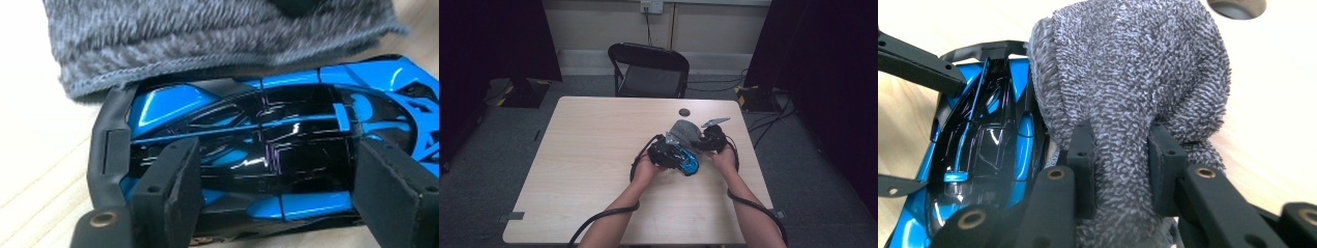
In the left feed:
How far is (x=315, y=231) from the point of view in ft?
0.387

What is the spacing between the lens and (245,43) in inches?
5.40

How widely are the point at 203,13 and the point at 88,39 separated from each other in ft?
0.156

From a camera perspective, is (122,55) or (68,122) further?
(68,122)

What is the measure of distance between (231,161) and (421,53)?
13.1 cm

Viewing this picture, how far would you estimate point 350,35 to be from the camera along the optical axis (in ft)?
0.463

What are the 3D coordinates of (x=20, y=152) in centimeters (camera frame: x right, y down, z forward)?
(-9.4, 1.4, 15.4)

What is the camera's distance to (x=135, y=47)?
0.434 feet

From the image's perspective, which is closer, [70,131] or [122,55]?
[122,55]

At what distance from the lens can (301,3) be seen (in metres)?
0.133

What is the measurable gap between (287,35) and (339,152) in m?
0.071

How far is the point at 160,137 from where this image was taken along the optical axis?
0.102 m

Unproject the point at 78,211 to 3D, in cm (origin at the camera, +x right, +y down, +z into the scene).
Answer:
(-6.0, 3.8, 13.5)

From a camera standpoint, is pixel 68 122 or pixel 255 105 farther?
pixel 68 122

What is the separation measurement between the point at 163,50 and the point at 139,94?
2.7 cm

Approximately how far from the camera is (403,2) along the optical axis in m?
0.176

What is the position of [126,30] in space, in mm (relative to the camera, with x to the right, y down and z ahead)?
(-37, -38, 131)

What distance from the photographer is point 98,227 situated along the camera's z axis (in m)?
0.063

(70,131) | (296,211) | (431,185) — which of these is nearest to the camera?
(431,185)

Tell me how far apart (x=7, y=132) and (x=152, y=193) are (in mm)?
129

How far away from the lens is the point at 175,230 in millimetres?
70

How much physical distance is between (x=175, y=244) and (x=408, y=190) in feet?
0.178

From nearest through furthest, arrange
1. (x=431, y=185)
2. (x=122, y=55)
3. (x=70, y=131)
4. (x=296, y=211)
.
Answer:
(x=431, y=185) < (x=296, y=211) < (x=122, y=55) < (x=70, y=131)
